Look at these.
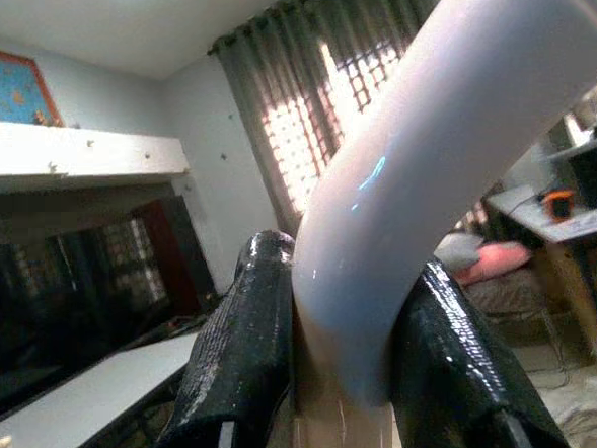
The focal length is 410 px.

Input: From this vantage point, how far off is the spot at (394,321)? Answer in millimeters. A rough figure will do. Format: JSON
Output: {"result_mm": 66}
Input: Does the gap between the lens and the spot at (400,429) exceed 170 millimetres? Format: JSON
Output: {"result": false}
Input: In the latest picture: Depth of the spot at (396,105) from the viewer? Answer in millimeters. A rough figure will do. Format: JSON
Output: {"result_mm": 62}
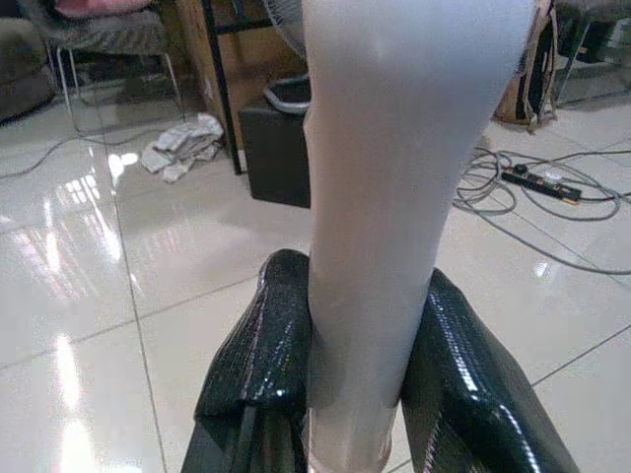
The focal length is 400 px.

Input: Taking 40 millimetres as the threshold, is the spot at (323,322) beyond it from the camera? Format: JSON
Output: {"result": true}
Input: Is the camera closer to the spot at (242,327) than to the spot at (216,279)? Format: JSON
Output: {"result": true}
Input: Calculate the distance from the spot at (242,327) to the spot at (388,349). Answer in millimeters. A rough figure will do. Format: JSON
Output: {"result_mm": 26}
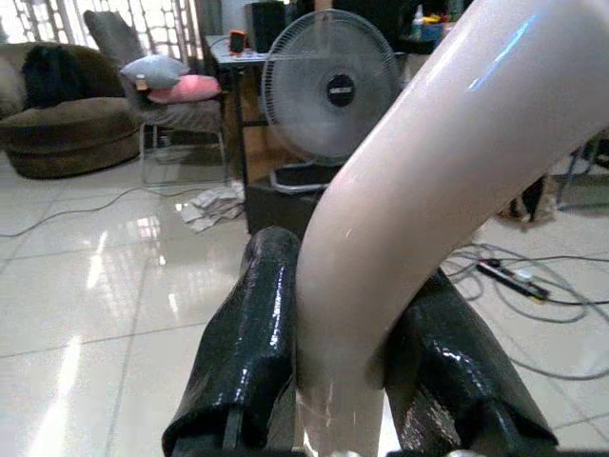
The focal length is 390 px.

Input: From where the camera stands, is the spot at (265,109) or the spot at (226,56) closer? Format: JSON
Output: {"result": "spot at (265,109)"}
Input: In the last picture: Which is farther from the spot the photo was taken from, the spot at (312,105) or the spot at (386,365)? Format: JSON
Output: {"result": "spot at (312,105)"}
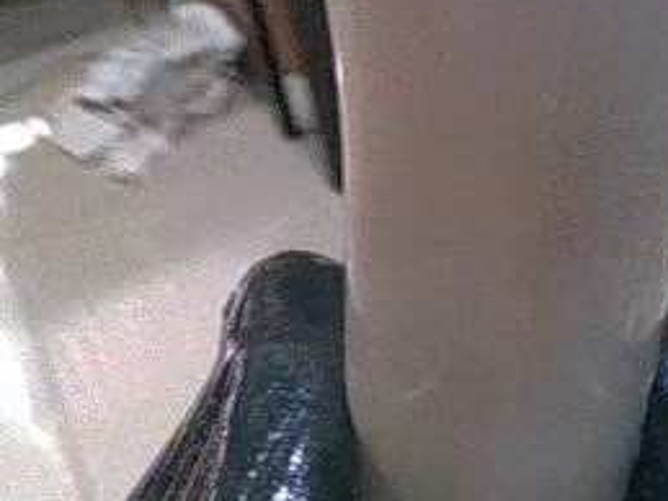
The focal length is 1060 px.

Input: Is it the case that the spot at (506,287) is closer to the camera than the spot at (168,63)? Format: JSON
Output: {"result": true}
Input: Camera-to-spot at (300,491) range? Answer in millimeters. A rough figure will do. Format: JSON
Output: {"result_mm": 62}
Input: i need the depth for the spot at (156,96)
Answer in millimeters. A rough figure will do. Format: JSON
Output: {"result_mm": 1415}
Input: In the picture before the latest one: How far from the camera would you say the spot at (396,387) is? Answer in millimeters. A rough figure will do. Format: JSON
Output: {"result_mm": 69}
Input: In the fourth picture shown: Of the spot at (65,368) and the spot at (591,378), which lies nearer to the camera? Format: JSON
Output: {"result": "spot at (591,378)"}
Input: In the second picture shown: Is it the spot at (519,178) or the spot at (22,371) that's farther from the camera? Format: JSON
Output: {"result": "spot at (519,178)"}
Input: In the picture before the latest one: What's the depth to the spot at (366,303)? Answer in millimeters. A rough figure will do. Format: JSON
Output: {"result_mm": 62}
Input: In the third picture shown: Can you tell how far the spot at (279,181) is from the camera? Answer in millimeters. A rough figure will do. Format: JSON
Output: {"result_mm": 1210}
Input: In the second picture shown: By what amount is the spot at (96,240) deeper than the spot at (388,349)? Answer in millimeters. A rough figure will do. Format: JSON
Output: {"result_mm": 1022}
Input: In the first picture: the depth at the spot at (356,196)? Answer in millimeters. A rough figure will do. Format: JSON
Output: {"result_mm": 64}
